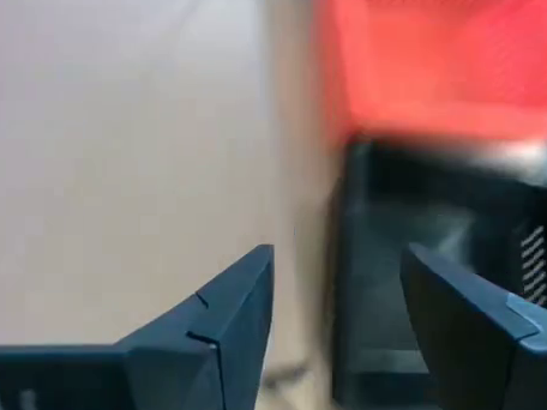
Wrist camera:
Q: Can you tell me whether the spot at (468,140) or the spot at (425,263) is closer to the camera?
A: The spot at (425,263)
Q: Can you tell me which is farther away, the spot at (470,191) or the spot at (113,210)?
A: The spot at (470,191)
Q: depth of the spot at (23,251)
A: 0.306 meters
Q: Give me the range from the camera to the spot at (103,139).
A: 0.337 meters
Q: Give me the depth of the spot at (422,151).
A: 0.354 meters
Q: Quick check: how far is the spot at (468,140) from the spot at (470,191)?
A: 0.053 meters
